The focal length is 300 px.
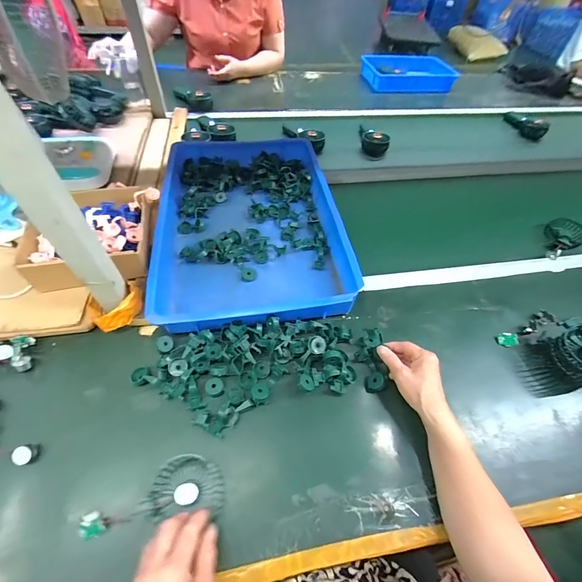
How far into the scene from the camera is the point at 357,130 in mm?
1026

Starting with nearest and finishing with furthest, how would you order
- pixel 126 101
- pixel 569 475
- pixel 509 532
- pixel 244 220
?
1. pixel 509 532
2. pixel 569 475
3. pixel 244 220
4. pixel 126 101

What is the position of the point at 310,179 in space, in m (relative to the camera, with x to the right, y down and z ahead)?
(0.050, -0.280, 0.762)

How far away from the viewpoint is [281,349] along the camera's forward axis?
1.654ft

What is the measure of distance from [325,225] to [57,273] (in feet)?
1.755

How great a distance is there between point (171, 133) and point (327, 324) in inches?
30.79

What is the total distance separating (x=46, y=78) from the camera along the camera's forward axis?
23.22 inches

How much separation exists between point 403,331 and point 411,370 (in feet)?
0.394

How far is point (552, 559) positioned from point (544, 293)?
37.66 inches

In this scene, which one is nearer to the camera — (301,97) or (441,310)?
(441,310)

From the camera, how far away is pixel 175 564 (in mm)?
313

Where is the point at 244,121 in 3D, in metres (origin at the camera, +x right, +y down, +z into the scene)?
(-0.159, -0.581, 1.040)

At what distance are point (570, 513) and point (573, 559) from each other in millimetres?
924

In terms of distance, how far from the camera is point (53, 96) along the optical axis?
61.5cm

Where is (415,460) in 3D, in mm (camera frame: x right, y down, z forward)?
(185, 252, 451)

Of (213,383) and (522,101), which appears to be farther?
(522,101)

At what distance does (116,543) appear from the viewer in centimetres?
53.6

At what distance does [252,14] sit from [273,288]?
3.861ft

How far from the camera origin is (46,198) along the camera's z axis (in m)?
0.356

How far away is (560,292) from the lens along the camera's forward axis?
2.442 ft

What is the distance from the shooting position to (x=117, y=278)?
0.500m

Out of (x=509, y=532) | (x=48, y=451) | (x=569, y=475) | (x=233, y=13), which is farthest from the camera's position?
(x=233, y=13)

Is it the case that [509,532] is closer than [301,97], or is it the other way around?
[509,532]
